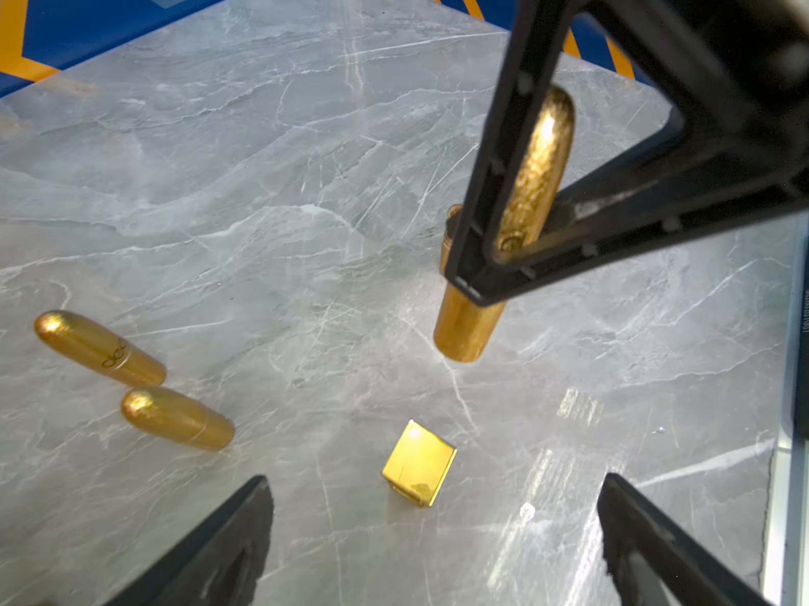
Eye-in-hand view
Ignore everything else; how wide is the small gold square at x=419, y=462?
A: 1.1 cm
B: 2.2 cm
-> B: 2.2 cm
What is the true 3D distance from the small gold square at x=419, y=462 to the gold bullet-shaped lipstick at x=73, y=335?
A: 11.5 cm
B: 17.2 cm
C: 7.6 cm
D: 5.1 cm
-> B: 17.2 cm
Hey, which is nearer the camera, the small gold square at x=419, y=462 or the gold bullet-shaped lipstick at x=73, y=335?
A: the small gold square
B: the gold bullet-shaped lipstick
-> A: the small gold square
